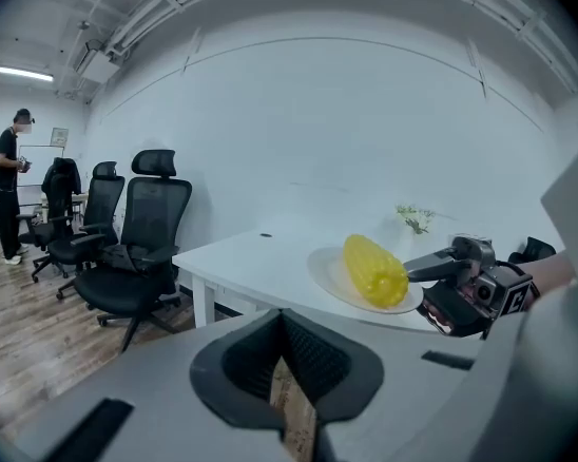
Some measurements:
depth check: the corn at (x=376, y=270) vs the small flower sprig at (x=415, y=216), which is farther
The small flower sprig.
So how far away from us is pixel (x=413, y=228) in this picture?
0.663 metres.
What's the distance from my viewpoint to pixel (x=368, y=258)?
0.165 metres.
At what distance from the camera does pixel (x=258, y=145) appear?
0.922 metres.
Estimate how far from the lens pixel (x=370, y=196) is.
0.826 metres.
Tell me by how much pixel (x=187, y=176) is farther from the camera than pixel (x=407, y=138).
0.361 metres.
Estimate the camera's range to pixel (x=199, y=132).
1.004 metres.
